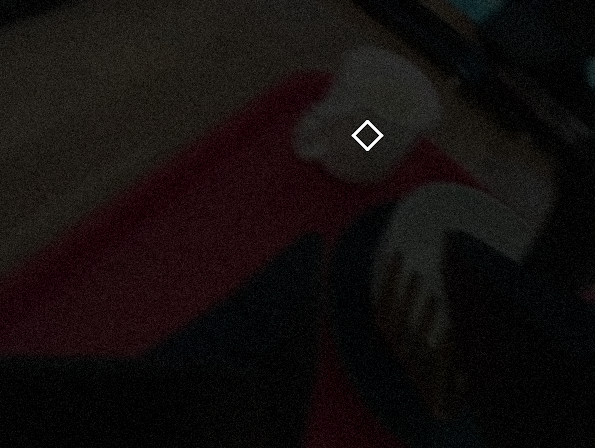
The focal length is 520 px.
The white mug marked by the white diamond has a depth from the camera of 40.5 cm.
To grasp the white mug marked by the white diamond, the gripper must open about 8.1 cm.
